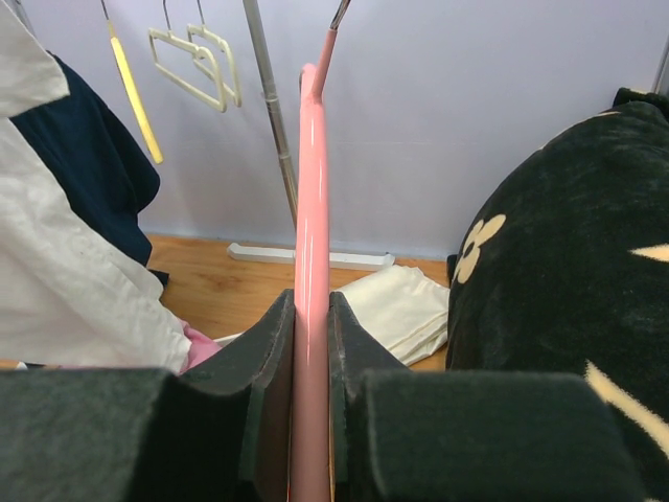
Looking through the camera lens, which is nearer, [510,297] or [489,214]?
[510,297]

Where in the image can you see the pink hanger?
(310, 261)

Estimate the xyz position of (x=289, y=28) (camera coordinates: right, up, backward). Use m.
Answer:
(-0.076, 0.393, -0.723)

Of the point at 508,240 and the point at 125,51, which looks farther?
the point at 125,51

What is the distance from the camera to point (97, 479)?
0.094 ft

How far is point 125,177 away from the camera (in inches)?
28.96

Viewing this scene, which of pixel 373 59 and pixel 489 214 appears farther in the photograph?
pixel 373 59

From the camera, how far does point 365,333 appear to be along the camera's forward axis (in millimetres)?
102

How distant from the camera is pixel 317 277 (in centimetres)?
12.6

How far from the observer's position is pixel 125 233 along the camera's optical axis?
2.167ft

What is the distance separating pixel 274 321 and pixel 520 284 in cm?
29.7

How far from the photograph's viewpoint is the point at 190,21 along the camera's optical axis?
761 millimetres

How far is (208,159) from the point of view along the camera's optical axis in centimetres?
92.0

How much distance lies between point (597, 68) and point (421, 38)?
0.270m

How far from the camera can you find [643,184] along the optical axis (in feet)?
1.206

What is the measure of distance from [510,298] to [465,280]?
0.412ft

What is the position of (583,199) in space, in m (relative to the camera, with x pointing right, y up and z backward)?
(0.238, 0.046, -0.380)

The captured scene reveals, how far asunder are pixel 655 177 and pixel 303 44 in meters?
0.584
